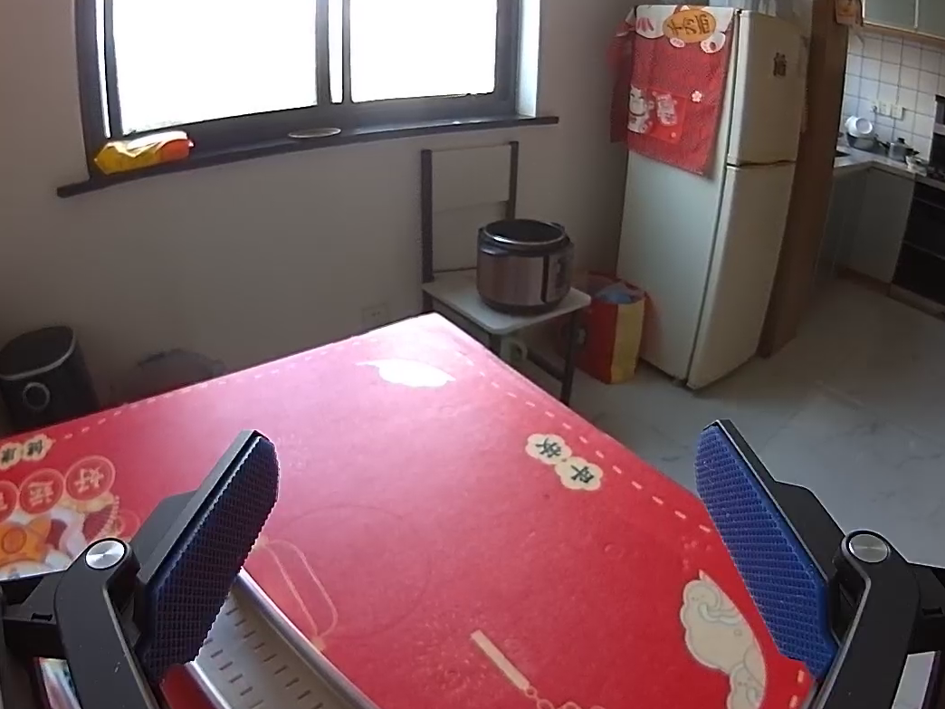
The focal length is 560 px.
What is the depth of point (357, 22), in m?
1.514
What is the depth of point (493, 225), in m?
1.657
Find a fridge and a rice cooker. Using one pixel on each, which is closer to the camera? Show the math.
Fridge: at (699, 240), depth ≈ 179.8 cm
Rice cooker: at (523, 256), depth ≈ 150.4 cm
Compare the depths: 150.4 < 179.8
Closer: rice cooker
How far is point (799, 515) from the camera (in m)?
0.082
